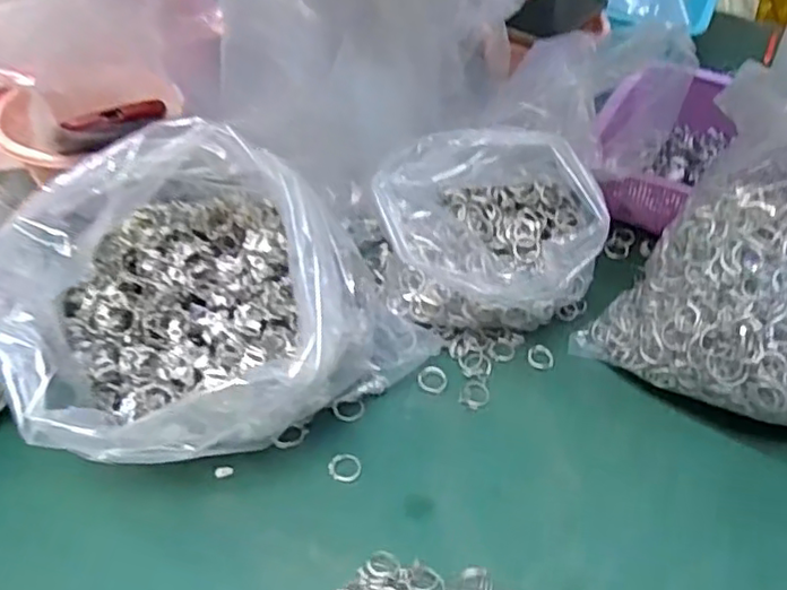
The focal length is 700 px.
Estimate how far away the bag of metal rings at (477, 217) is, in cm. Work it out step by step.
Endpoints: (378, 217), (610, 217)
Actual span ≈ 17.8 cm
Span in the image = 610 − 378 = 232 px
Distance = focal length × actual span ÷ span in the image = 700 × 17.8 ÷ 232 = 53.7 cm
